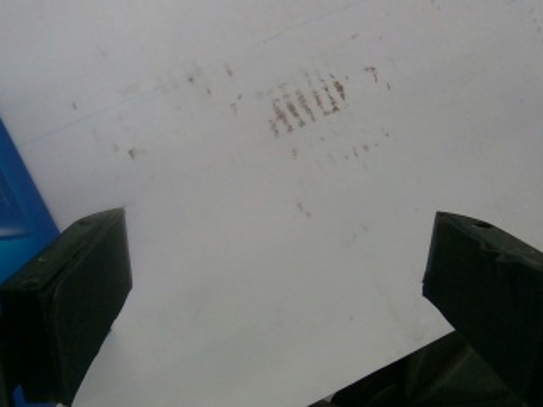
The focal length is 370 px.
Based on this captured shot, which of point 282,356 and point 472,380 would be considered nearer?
point 282,356

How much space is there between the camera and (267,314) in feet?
1.03

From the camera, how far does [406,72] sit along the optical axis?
1.086ft

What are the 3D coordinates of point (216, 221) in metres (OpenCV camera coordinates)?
(-0.046, 0.015, 0.302)

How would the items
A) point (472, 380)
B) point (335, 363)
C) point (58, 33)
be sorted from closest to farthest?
point (58, 33), point (335, 363), point (472, 380)

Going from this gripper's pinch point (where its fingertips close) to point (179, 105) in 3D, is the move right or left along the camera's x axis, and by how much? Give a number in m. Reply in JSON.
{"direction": "left", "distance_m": 0.075}

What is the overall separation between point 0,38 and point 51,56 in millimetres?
40

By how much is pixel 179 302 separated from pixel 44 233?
116mm

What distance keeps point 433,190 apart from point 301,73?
0.511ft

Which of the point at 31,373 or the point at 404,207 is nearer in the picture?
the point at 31,373

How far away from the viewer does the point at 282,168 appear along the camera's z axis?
0.31 meters

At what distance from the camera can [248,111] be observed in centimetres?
30.5

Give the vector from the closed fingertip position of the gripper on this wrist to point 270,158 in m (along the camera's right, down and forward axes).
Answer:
(-0.001, -0.045, 0.196)

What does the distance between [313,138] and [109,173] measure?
170 mm

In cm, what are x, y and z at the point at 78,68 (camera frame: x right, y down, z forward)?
(-15.2, -10.7, 27.8)

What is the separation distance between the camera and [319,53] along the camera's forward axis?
315 mm

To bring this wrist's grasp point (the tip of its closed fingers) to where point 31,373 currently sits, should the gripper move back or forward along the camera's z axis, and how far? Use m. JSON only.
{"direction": "back", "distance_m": 0.051}

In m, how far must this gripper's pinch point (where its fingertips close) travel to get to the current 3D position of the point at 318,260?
0.21

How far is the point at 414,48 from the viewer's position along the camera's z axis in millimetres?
332

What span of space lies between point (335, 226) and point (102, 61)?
0.23 meters

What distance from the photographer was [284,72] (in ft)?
1.02

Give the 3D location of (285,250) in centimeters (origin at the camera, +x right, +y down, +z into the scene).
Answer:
(1.1, 4.0, 31.4)

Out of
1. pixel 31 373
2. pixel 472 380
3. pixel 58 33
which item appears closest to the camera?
pixel 31 373

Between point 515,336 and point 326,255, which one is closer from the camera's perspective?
point 515,336

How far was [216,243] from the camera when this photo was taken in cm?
30.3

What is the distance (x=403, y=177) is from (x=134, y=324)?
0.853 ft

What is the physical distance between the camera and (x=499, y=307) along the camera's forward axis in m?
0.08
